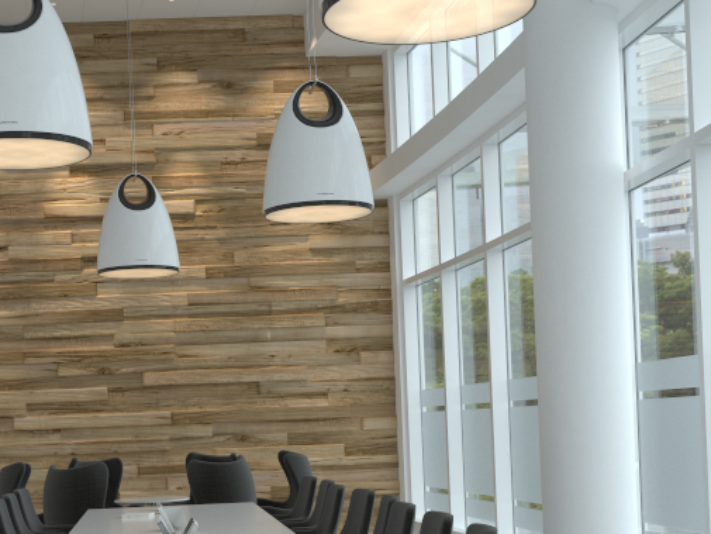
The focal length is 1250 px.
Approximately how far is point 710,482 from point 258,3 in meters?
9.87

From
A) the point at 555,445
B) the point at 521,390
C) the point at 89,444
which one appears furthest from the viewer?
the point at 89,444

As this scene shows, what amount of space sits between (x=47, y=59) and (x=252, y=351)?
9230 mm

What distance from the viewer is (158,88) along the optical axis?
643 inches

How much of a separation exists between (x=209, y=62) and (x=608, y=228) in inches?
337

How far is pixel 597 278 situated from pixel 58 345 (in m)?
8.77

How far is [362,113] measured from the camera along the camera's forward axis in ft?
54.4

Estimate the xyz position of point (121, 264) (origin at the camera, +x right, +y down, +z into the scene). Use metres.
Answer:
(-2.39, -0.04, 12.72)

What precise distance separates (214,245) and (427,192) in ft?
9.17

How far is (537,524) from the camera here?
12053 millimetres

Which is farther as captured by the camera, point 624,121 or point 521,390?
point 521,390

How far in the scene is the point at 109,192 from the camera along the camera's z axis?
16.0 m

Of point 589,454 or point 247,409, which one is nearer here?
point 589,454

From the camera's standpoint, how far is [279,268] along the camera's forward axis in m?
16.2

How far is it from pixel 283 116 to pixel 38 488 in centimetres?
764

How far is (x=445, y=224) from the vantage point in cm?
1465

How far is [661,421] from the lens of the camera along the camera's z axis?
30.6ft

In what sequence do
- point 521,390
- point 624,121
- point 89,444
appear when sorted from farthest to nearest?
1. point 89,444
2. point 521,390
3. point 624,121

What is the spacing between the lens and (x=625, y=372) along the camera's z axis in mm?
8991

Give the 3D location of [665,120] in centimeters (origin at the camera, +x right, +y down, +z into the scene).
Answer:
(218, -101, 930)

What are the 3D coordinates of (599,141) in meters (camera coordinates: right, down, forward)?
(1.68, -0.85, 9.09)

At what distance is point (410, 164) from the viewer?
47.2ft

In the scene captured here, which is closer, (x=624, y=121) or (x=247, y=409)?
(x=624, y=121)
